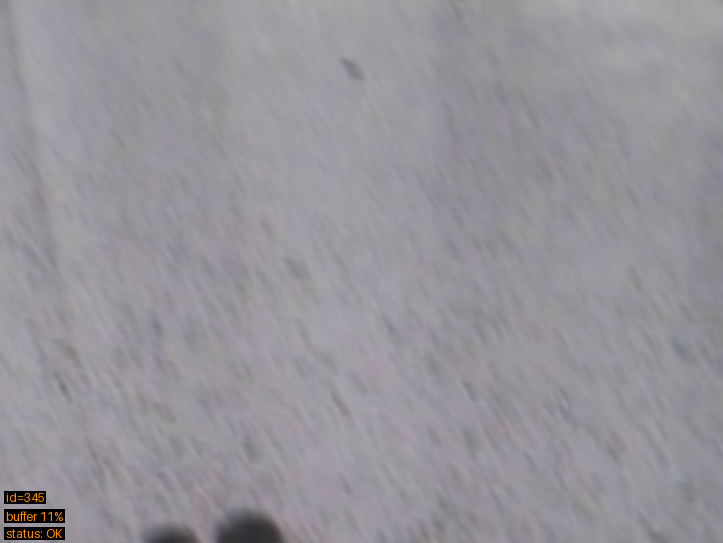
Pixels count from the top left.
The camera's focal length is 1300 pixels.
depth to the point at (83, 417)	0.286 m
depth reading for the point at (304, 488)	0.265 m
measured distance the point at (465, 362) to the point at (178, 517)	0.088 m
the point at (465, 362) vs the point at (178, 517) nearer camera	The point at (178, 517)
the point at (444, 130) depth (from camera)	0.451 m
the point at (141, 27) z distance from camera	0.560 m
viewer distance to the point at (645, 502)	0.266 m
